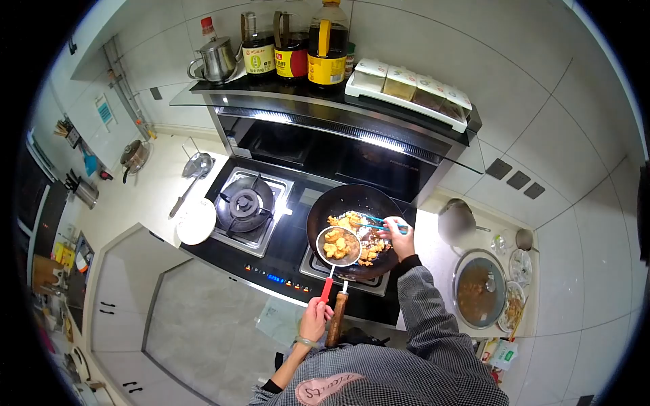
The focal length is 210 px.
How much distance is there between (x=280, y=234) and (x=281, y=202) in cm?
13.2

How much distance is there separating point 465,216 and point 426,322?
1.797 feet

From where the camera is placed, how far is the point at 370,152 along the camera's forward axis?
0.868 metres

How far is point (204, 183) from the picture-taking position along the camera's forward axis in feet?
2.628

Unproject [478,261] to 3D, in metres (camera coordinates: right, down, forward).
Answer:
(0.555, 0.187, 0.661)

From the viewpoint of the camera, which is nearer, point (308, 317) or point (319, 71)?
point (319, 71)

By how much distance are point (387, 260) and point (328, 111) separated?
1.674 ft

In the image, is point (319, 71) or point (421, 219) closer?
point (319, 71)

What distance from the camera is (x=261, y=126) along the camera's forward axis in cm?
94.3

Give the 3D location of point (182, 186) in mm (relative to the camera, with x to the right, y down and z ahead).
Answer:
(-718, -128, 775)

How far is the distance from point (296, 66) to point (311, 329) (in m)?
0.649

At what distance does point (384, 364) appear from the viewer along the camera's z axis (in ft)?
1.013

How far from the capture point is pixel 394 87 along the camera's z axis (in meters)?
0.398

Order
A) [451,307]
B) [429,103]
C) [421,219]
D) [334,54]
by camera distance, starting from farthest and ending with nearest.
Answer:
[421,219] > [451,307] > [429,103] > [334,54]

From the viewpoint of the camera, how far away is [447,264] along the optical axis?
2.433 feet

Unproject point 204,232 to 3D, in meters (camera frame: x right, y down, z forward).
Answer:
(-0.511, 0.071, 0.688)

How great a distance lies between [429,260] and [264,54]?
34.43 inches

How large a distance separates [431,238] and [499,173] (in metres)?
0.387

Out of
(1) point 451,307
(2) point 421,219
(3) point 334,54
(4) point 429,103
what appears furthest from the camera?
(2) point 421,219

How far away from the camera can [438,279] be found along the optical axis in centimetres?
70.8

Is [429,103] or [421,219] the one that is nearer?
[429,103]

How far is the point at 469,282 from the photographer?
0.642 meters

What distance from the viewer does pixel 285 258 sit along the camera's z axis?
71.7cm
